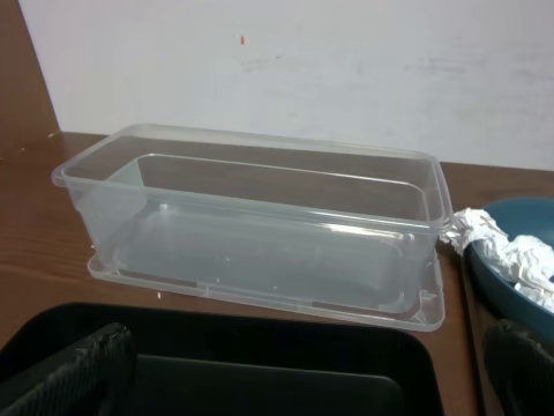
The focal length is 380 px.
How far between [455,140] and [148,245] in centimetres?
47.1

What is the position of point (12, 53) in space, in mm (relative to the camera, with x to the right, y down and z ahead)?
(-423, -247, 633)

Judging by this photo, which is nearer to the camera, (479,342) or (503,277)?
(479,342)

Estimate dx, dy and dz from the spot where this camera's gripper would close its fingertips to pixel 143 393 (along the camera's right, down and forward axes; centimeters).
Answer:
(-9.8, 9.3, 16.8)

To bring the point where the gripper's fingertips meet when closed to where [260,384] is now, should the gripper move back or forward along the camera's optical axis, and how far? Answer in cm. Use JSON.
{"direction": "forward", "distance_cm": 17.0}

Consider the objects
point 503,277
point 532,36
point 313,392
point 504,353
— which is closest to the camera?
point 504,353

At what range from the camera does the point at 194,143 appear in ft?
1.372

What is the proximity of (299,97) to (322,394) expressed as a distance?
45.2 centimetres

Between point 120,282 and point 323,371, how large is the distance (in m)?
0.209

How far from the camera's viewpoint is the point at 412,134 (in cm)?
57.6

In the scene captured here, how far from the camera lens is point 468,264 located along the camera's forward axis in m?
0.331

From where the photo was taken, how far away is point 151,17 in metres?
0.587

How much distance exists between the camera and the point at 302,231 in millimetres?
290

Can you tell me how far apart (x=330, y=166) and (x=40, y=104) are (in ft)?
1.898

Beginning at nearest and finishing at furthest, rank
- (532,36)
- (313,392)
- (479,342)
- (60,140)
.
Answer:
(313,392), (479,342), (532,36), (60,140)

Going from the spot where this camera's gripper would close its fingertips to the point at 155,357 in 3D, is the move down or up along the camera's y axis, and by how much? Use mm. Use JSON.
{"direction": "down", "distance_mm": 78}

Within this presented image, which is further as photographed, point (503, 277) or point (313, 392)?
point (503, 277)

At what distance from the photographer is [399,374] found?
25.6 cm

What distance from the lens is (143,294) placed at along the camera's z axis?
34.9 centimetres

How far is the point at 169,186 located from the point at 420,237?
306 millimetres

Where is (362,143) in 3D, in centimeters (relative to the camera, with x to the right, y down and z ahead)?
(14.1, -10.4, 60.3)

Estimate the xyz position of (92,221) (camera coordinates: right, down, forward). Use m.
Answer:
(-0.163, 0.012, 0.346)

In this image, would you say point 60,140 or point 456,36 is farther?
point 60,140

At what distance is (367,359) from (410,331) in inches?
2.29

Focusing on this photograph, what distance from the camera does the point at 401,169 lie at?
0.366 metres

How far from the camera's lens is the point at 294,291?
0.331 m

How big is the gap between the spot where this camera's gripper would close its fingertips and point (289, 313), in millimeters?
230
